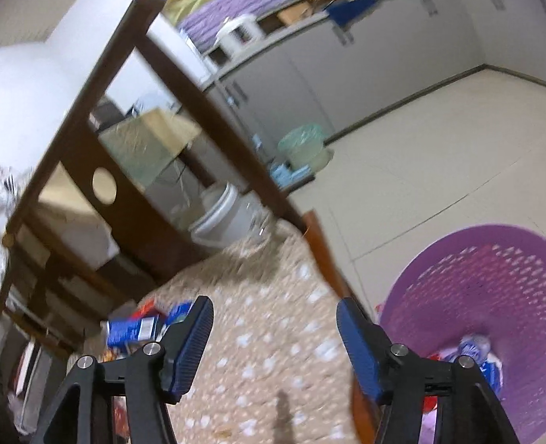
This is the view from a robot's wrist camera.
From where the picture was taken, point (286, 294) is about 10 inches away.
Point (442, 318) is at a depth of 10 inches.
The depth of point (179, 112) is 51 inches.
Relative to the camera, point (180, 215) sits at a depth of 52 inches.
